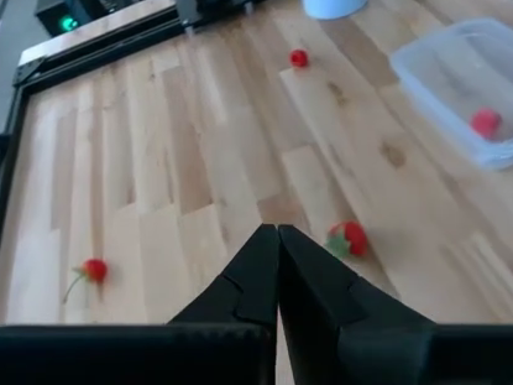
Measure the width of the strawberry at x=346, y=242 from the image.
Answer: 3.4 cm.
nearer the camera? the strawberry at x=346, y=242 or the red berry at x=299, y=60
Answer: The strawberry.
